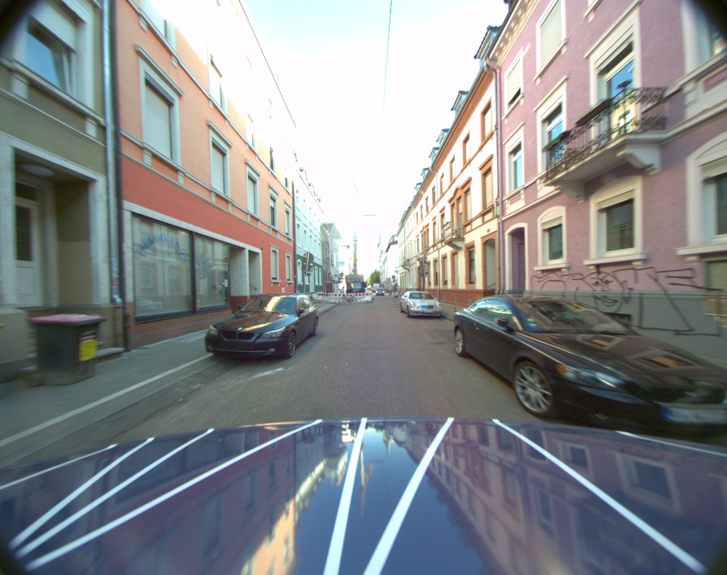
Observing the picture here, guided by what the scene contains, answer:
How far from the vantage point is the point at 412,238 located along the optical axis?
116ft

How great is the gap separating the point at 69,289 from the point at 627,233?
13250 millimetres

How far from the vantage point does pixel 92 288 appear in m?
5.42

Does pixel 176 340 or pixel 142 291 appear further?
pixel 176 340

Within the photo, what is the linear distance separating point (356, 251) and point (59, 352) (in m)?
39.1

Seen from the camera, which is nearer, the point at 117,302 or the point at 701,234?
the point at 701,234

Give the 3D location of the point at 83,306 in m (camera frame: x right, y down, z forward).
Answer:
(-5.99, 0.34, 5.43)

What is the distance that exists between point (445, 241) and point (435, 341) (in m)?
11.2

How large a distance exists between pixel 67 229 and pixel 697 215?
40.8 feet

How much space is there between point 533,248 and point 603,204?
2.92m

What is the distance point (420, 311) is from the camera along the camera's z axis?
12.4 m

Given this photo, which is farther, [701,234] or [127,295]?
[127,295]

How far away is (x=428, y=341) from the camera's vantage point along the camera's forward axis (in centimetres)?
789

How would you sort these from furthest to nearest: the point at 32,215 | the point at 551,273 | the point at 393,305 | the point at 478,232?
the point at 393,305
the point at 478,232
the point at 551,273
the point at 32,215

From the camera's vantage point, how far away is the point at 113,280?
5.75 meters

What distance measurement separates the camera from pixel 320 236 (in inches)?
1208

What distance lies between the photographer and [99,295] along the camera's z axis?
551cm

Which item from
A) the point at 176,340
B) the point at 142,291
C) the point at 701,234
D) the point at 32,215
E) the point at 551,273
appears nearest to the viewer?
the point at 701,234

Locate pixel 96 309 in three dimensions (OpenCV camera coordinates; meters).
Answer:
(-5.73, 0.41, 5.45)

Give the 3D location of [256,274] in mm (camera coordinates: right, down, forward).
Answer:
(-5775, -823, 13581)

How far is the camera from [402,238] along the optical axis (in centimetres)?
4587

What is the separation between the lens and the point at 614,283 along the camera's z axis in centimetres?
639

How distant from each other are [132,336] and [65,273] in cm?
181
